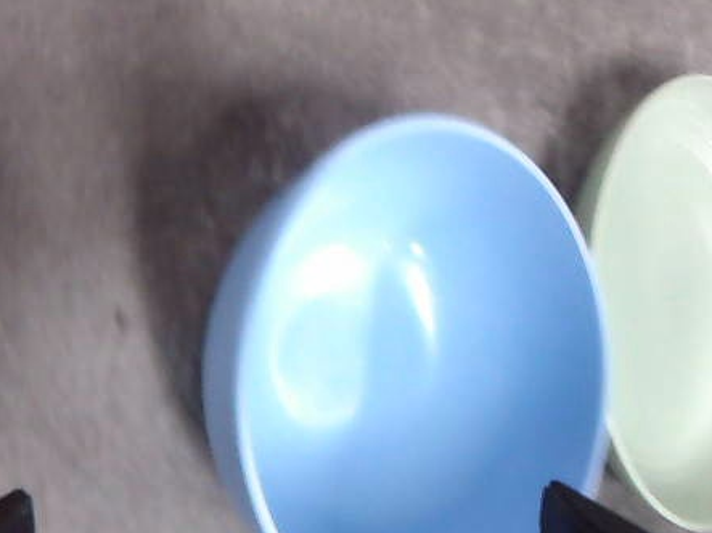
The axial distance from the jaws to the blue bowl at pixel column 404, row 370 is 4.9 inches.
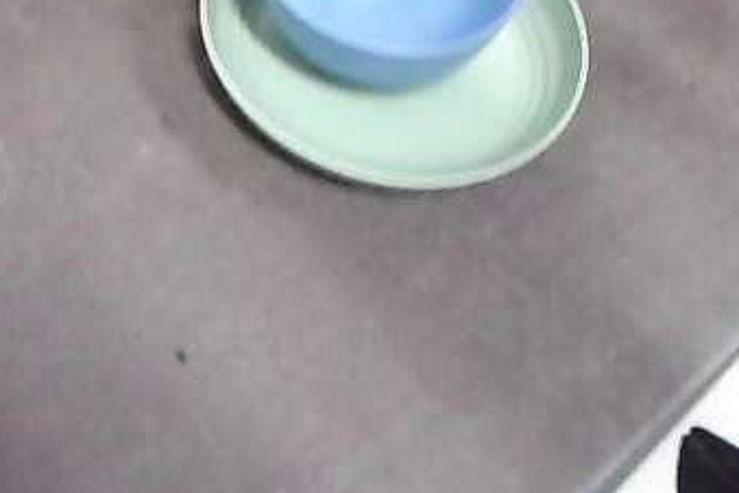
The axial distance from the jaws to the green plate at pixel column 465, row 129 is 14.9 inches.
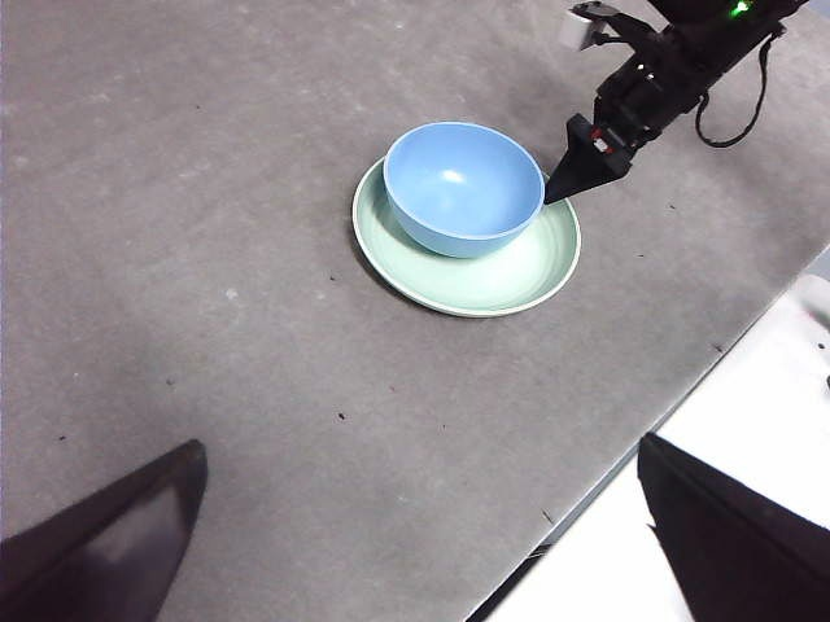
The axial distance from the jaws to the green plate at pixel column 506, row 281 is 14.8 inches.
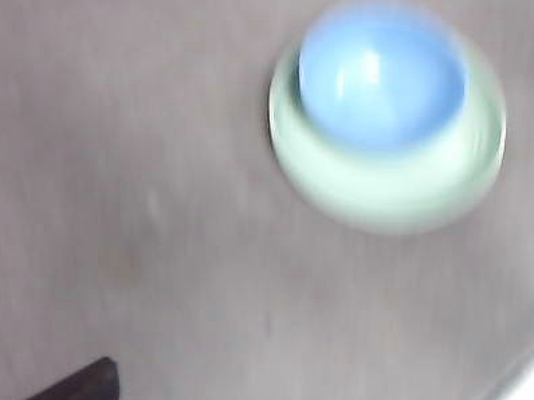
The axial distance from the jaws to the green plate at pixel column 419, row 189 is 15.0 inches.
